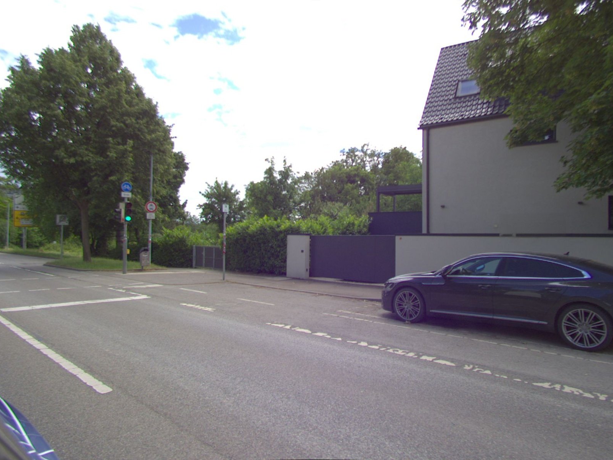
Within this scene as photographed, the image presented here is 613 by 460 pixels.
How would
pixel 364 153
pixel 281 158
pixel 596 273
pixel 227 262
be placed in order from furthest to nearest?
pixel 364 153 > pixel 281 158 > pixel 227 262 > pixel 596 273

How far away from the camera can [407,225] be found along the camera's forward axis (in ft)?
68.6

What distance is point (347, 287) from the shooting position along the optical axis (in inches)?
502

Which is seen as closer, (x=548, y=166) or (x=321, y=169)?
(x=548, y=166)

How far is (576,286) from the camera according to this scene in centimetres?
553

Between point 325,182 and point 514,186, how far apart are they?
44268 mm

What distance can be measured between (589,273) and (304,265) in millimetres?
10688

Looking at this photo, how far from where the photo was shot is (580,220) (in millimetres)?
13086

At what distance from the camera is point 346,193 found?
193 ft

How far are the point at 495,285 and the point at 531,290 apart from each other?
0.57 m

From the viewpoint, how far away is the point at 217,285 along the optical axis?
45.7ft

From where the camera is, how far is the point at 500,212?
14473 millimetres

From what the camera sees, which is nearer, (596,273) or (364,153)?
(596,273)

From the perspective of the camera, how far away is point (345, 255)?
46.9 ft

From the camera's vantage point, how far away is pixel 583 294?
552 cm

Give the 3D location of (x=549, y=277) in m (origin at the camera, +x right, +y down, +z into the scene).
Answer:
(3.77, 0.71, 5.83)

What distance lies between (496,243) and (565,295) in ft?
16.1

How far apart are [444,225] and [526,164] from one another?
3.73m

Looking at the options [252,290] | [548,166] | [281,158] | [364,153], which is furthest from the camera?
[364,153]

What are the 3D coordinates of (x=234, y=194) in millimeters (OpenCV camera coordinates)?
(-11205, -5407, 59868)

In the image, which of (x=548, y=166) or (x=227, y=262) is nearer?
(x=548, y=166)

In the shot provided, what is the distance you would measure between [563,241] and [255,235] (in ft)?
40.2

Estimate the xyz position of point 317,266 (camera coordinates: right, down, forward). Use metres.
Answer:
(0.44, 1.41, 15.17)
